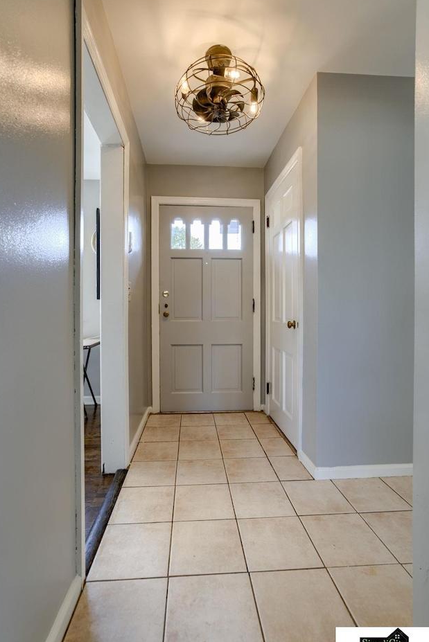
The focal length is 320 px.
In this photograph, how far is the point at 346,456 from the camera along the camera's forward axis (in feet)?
6.19

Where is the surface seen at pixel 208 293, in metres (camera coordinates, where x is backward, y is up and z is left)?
(-3.03, 0.26, 0.05)

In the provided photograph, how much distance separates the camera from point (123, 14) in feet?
4.77

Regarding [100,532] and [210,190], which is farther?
[210,190]

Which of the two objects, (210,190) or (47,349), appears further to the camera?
(210,190)

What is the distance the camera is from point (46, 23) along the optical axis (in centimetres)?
87

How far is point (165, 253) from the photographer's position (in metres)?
2.98

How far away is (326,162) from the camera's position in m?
1.83

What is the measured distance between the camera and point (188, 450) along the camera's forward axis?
223 cm

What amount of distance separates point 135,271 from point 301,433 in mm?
1621

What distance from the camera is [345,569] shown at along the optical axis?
3.98ft

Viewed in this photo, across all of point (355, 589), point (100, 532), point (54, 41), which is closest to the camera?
point (54, 41)

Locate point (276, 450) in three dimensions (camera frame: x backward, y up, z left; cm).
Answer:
(-224, -91, -43)

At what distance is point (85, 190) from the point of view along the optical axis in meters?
3.23

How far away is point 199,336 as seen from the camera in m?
3.03

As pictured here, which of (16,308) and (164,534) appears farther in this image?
(164,534)

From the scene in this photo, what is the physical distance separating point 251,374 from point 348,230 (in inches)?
66.1

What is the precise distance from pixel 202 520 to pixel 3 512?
3.43ft

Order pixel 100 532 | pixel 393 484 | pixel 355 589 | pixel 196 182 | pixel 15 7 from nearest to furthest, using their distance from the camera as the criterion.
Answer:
pixel 15 7 → pixel 355 589 → pixel 100 532 → pixel 393 484 → pixel 196 182

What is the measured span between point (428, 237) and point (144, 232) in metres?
2.40

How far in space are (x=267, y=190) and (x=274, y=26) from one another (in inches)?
56.7

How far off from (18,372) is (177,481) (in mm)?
1370

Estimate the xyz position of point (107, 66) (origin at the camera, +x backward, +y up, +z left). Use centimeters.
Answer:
(-149, 119, 50)
